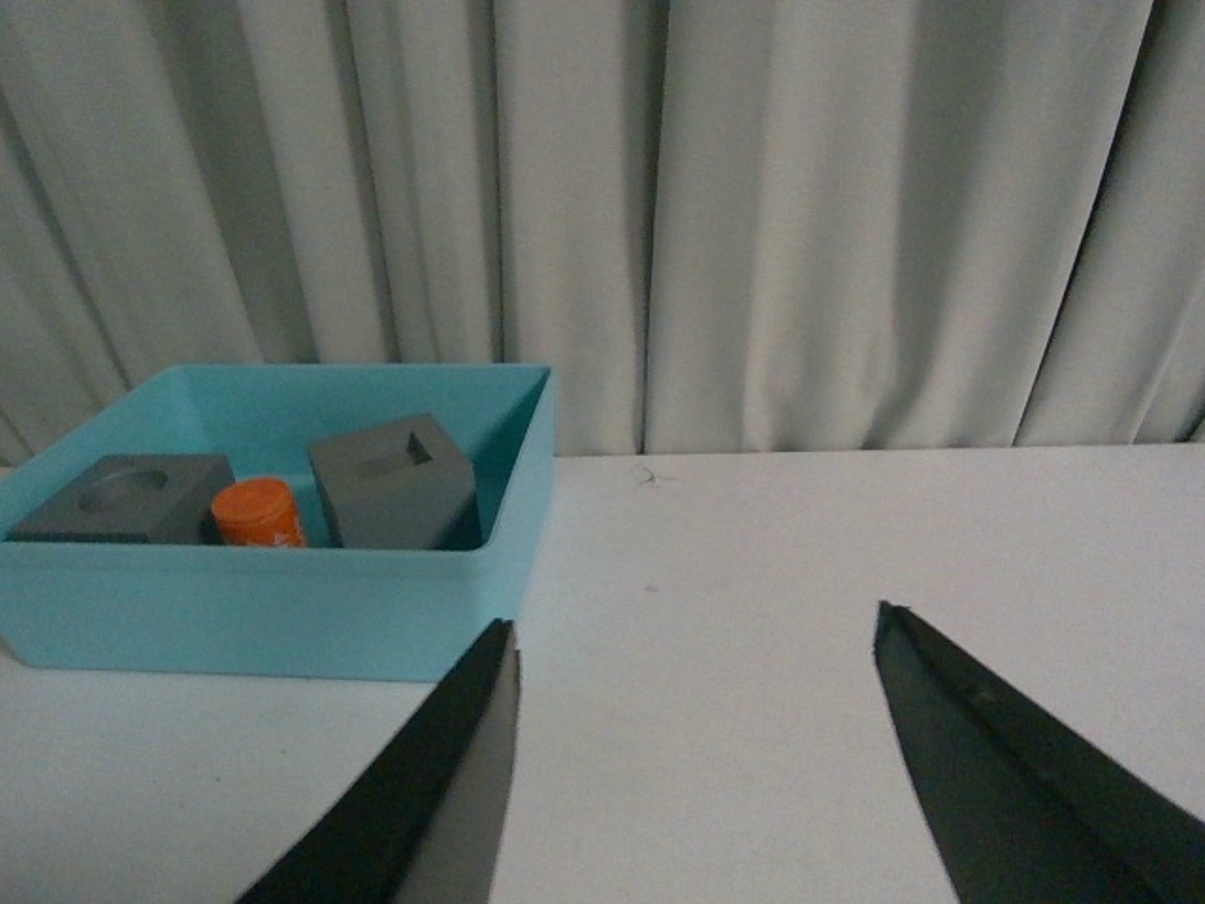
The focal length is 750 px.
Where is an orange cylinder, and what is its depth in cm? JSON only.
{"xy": [257, 513], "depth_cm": 45.5}
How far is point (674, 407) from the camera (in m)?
0.633
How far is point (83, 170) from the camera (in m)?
0.512
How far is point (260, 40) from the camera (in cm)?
45.9
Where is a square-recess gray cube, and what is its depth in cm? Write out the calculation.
Position in the image: (396, 481)
Edges: (325, 505), (472, 476)
Apparent size = √((472 − 325)² + (505 − 476)²) = 150 px
Physical size ≈ 9.3 cm
Depth = focal length × physical size / apparent size = 750 × 9.3 / 150 = 46.5 cm
